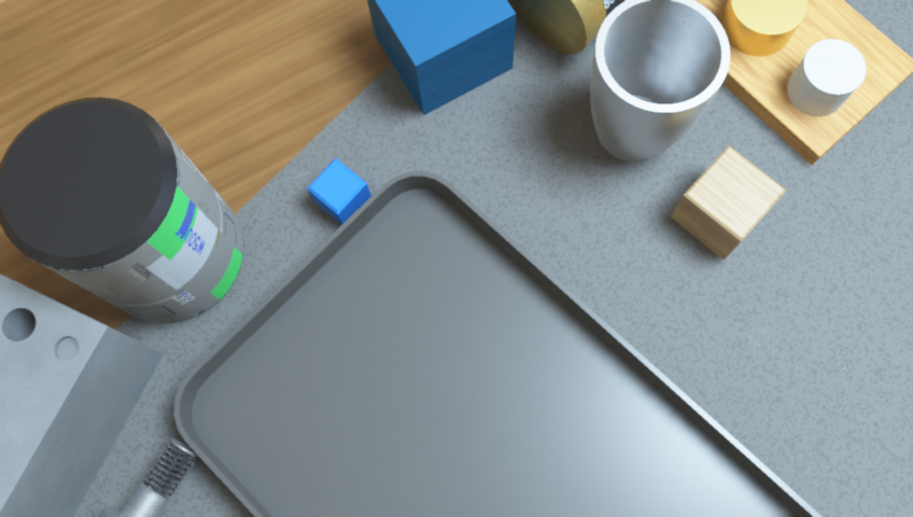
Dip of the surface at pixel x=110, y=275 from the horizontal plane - 90°
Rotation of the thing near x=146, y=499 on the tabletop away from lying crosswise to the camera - 59°
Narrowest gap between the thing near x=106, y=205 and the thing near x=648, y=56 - 18.2 cm
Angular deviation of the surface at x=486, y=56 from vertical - 0°
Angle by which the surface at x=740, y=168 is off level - 0°
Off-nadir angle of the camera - 16°
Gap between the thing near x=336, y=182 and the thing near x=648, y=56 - 11.7 cm
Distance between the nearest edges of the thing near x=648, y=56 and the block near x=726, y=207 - 1.9 cm
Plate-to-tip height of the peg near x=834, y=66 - 2.6 cm
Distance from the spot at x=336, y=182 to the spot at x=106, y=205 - 12.3 cm
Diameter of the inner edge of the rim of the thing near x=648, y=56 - 5.2 cm
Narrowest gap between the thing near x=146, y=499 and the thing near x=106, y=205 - 5.8 cm
